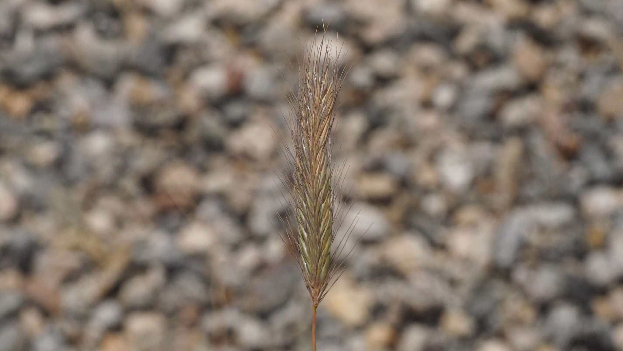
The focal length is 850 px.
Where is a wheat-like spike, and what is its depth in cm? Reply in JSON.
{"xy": [314, 169], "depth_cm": 18.6}
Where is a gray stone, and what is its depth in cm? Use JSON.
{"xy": [511, 238], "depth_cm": 36.9}
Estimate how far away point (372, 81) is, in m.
0.38
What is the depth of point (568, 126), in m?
0.38
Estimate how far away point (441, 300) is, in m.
0.37
